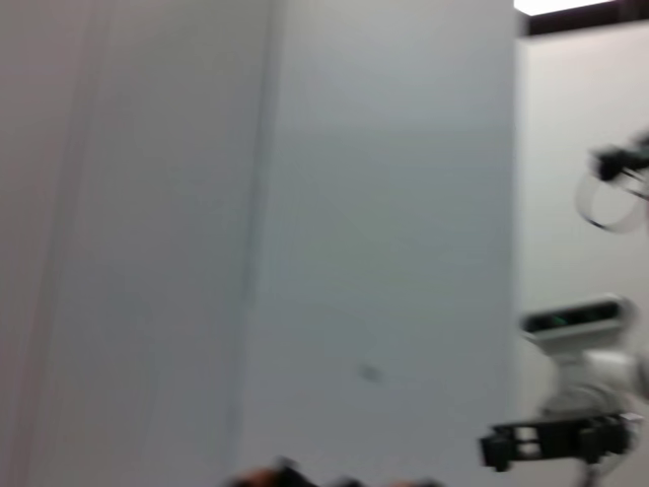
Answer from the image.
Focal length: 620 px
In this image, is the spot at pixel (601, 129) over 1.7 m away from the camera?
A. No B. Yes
B
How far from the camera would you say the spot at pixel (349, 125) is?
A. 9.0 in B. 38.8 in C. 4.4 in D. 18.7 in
B
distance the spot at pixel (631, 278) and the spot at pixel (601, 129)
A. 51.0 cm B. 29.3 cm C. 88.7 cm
A
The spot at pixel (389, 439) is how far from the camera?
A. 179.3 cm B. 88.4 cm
B
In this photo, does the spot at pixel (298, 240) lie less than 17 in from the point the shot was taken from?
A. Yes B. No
B
